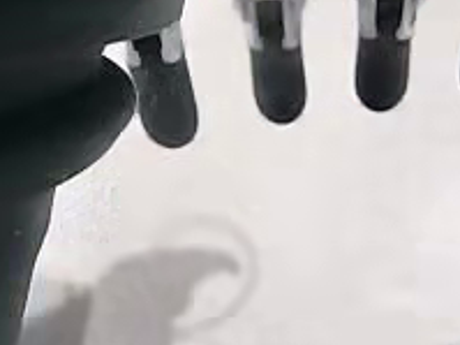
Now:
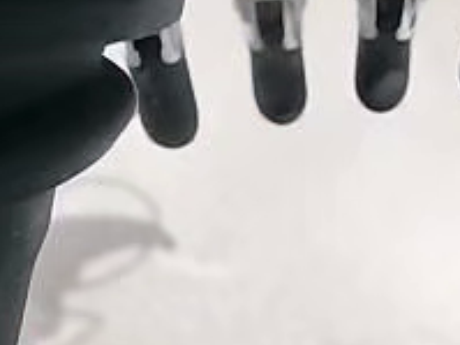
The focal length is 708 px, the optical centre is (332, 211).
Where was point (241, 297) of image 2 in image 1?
[364, 306]
